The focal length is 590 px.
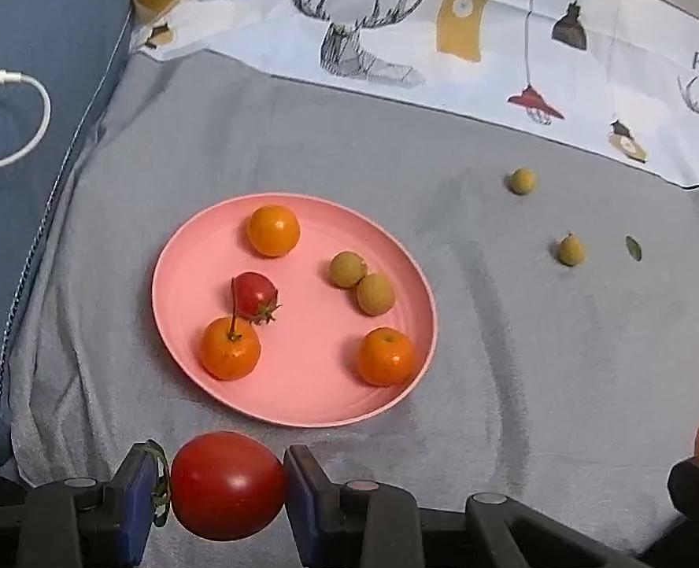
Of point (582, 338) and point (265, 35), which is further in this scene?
point (265, 35)

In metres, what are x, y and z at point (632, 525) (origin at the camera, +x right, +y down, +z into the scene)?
(0.221, 0.172, 0.377)

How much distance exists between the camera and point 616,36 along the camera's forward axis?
0.747m

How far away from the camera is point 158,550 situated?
0.979 feet

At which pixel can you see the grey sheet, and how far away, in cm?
(594, 342), 47.9 cm

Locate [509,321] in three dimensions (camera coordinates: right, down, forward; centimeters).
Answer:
(13.3, 2.9, 46.9)

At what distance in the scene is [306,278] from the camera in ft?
1.435

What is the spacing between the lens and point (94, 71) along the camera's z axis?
1.545 ft

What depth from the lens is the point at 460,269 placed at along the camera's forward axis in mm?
494

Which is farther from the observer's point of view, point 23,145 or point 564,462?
point 564,462

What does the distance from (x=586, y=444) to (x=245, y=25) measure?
0.585 meters

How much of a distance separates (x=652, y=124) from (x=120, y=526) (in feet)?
2.848

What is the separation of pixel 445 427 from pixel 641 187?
0.453 m

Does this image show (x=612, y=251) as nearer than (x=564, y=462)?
No

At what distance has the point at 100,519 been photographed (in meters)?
0.089

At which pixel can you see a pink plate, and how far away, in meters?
[319,358], 0.399 meters

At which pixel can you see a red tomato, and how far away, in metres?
(230,485), 0.124 metres

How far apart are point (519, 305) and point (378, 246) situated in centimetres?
13.3

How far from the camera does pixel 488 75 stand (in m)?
0.712

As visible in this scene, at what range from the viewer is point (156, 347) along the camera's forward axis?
36.7cm
